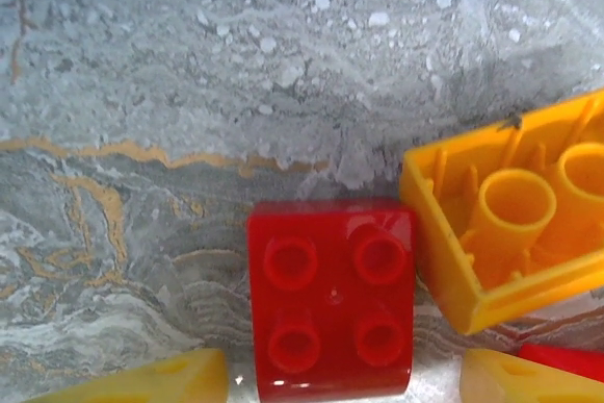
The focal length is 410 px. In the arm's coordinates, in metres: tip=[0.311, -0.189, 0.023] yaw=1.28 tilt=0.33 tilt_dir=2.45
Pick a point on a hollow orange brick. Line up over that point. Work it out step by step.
Hollow orange brick: at (535, 219)
Going straight down, the gripper lands at: (343, 371)
Gap right in the image: about 0.033 m
Gap up in the image: about 0.037 m
Image right, in the arm's axes = (cos(yaw), sin(yaw)) = (cos(1.28), sin(1.28)) = (0.287, 0.958)
Image up, in the arm's axes = (-sin(yaw), cos(yaw)) = (-0.958, 0.287)
Move = gap right * image right + gap up * image up = 0.033 * (0.287, 0.958) + 0.037 * (-0.958, 0.287) = (-0.026, 0.042) m
New position = tip + move = (0.311, -0.189) + (-0.026, 0.042) = (0.285, -0.147) m
Distance to move = sqrt((-0.026)^2 + 0.042^2) = 0.049 m
Lined up before moving (within 0.02 m)? 0.049 >= 0.02, so no
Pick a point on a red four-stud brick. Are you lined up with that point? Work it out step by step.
Red four-stud brick: at (333, 317)
Going straight down, the gripper lands at: (343, 371)
Gap right in the image: about -0.004 m
Gap up in the image: about 0.019 m
Image right, in the arm's axes = (cos(yaw), sin(yaw)) = (cos(1.28), sin(1.28)) = (0.287, 0.958)
Image up, in the arm's axes = (-sin(yaw), cos(yaw)) = (-0.958, 0.287)
Move = gap right * image right + gap up * image up = -0.004 * (0.287, 0.958) + 0.019 * (-0.958, 0.287) = (-0.019, 0.002) m
New position = tip + move = (0.311, -0.189) + (-0.019, 0.002) = (0.292, -0.187) m
Distance to move = sqrt((-0.019)^2 + 0.002^2) = 0.019 m
Lined up (within 0.02 m)? 0.019 < 0.02, so yes
